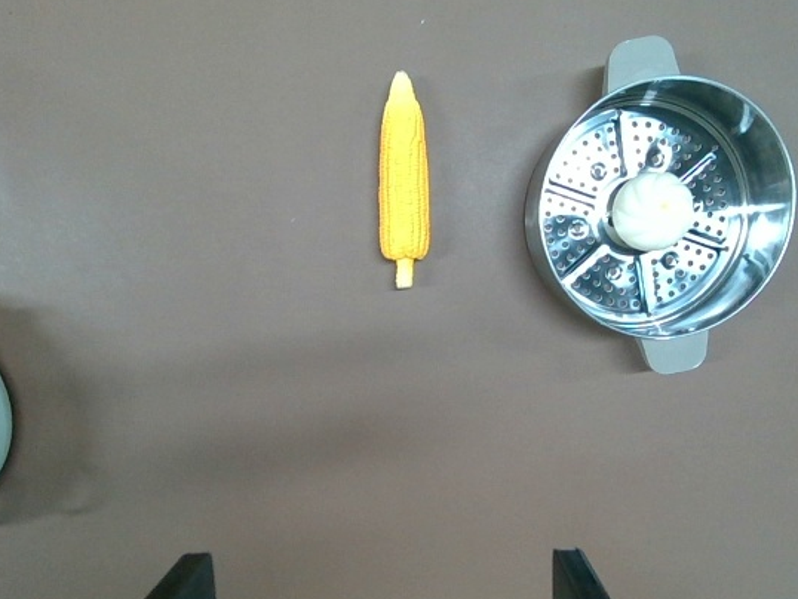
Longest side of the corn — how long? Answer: 21.1 cm
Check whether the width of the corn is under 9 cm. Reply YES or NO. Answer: YES
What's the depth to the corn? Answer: 55.7 cm
